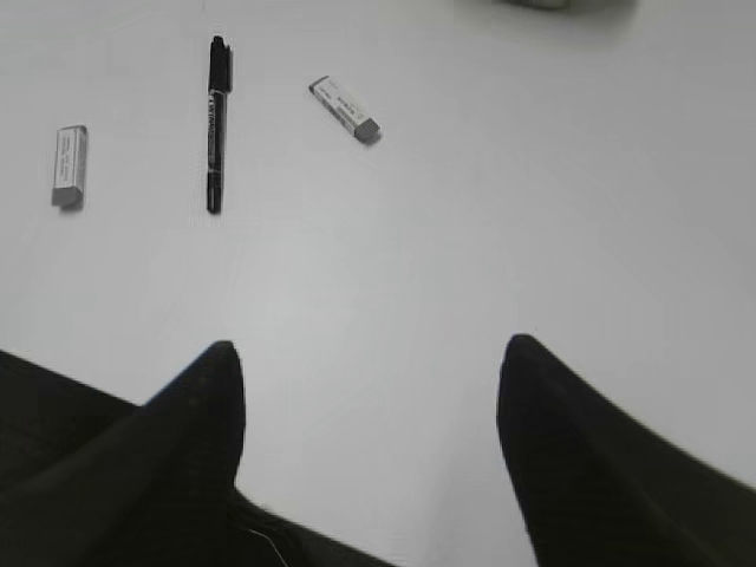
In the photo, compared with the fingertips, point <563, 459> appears lower.
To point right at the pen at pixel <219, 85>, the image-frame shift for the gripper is up.
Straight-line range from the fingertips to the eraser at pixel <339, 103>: 31 centimetres.
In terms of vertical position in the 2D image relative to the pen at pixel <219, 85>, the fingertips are further down.
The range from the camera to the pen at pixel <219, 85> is 41 centimetres.
